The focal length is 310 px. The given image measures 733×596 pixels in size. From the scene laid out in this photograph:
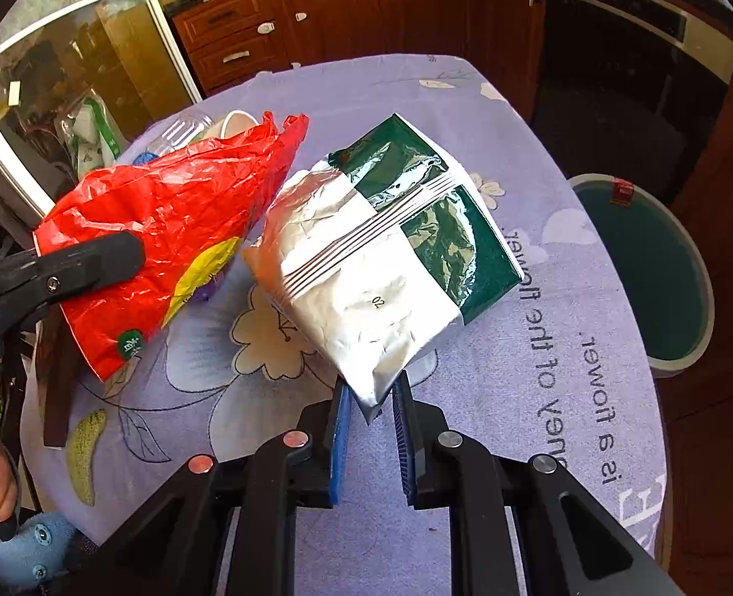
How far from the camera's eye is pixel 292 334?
0.17 metres

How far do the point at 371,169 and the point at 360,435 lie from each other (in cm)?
11.9

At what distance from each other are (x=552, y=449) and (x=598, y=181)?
307 millimetres

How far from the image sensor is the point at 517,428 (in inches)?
4.92

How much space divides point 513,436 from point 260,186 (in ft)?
0.54

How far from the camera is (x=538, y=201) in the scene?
189 millimetres

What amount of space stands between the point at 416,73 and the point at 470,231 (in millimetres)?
338

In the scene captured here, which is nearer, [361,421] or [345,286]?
[345,286]

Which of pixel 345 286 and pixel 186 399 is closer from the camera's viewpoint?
pixel 345 286

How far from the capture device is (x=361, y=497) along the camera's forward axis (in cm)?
12.1

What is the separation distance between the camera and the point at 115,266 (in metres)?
0.09

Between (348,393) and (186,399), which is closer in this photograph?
(348,393)

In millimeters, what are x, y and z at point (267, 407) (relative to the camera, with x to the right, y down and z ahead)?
(-52, 57, 149)

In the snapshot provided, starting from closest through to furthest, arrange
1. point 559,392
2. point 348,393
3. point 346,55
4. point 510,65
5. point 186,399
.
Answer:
1. point 348,393
2. point 559,392
3. point 186,399
4. point 510,65
5. point 346,55

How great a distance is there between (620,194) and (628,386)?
274 millimetres

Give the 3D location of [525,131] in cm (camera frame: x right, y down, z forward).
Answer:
(14.8, -15.8, 23.3)

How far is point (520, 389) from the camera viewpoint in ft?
0.44

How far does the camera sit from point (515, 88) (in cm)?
83.0

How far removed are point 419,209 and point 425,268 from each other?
24 mm

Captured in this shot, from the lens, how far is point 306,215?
0.382 feet

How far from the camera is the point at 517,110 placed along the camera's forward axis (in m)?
0.88

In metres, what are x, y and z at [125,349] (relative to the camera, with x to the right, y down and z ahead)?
(-0.116, 0.024, 0.114)

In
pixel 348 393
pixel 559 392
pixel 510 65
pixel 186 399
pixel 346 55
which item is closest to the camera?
pixel 348 393
